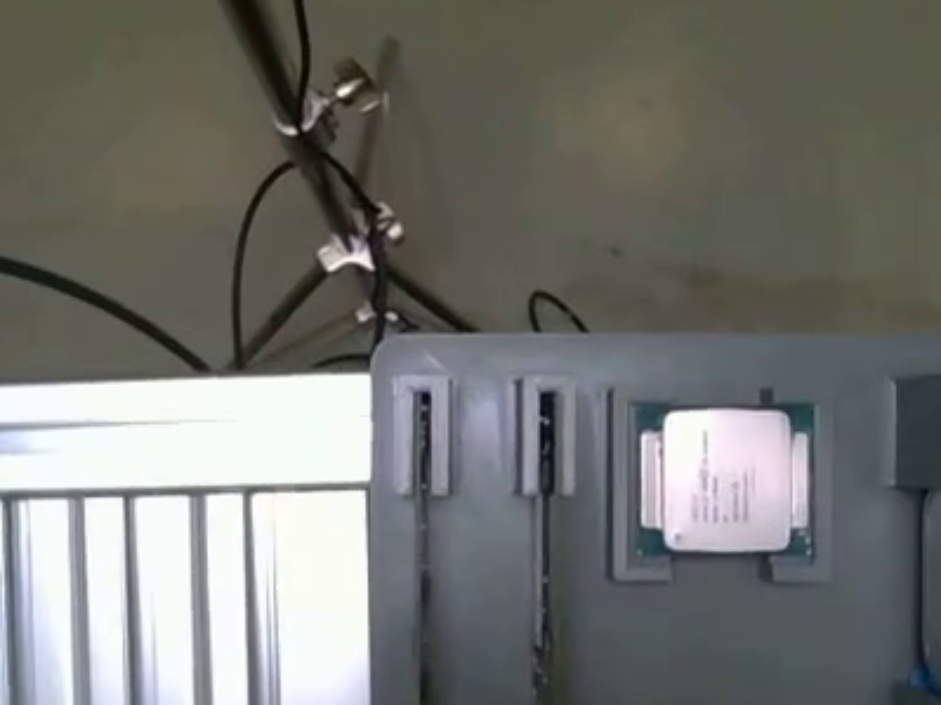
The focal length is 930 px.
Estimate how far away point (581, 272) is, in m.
1.13
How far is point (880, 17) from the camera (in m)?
1.12
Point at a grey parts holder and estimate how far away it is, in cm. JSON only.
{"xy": [701, 682], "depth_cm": 28.4}
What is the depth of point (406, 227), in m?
1.13
